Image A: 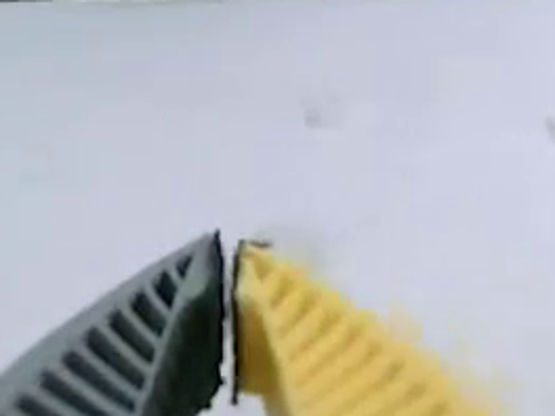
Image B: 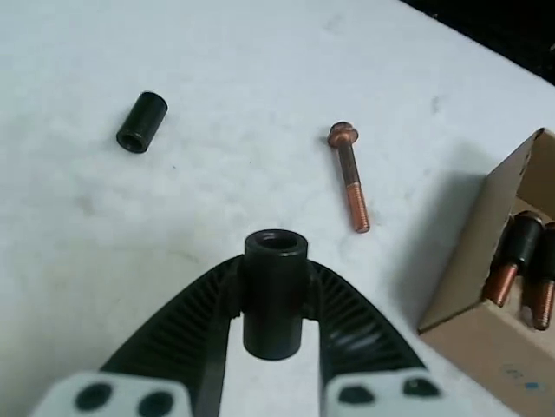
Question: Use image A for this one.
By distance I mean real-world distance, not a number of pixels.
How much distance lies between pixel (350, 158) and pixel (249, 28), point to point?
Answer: 10.6 centimeters

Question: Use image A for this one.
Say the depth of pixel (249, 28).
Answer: 47.4 centimeters

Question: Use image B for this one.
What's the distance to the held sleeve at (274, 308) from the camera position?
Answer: 11.8 centimeters

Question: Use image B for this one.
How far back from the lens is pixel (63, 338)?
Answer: 16.4 centimeters

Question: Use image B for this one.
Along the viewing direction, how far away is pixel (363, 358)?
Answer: 8.4 centimeters

